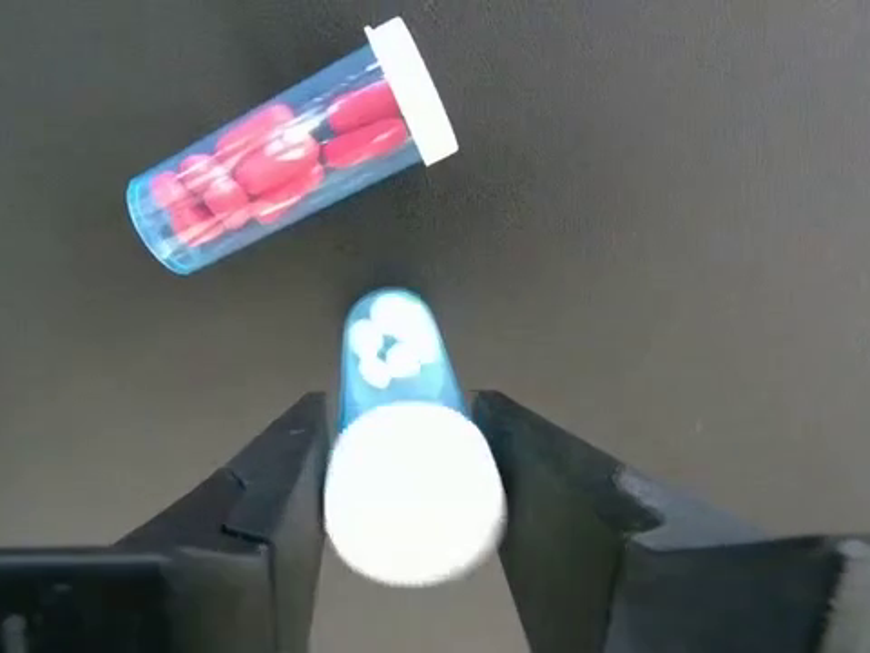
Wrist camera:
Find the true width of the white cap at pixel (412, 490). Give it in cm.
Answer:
Close to 2.6 centimetres.
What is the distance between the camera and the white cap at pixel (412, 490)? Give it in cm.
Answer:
The white cap at pixel (412, 490) sits about 8.5 centimetres away.
